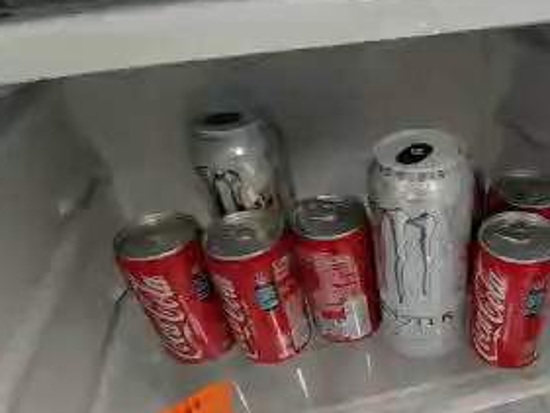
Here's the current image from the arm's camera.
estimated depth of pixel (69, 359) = 14.0 inches
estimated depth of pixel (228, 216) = 13.8 inches
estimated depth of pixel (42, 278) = 13.9 inches
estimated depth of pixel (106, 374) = 15.3 inches
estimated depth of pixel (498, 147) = 18.7 inches
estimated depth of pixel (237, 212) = 13.9 inches
